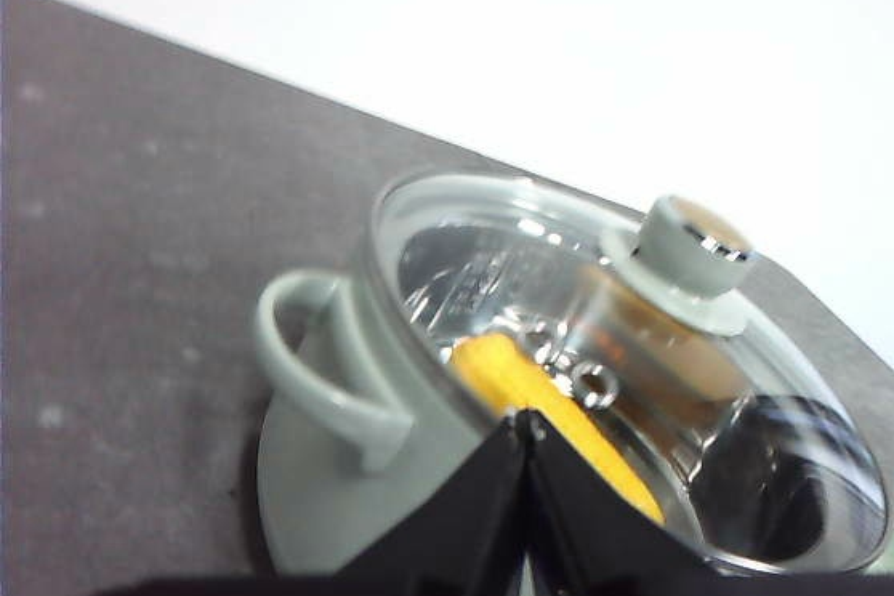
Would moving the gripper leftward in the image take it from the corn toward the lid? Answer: No
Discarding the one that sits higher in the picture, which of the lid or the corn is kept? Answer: The lid
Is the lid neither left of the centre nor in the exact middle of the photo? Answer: Yes
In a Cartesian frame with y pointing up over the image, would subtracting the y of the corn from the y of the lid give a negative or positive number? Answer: Negative
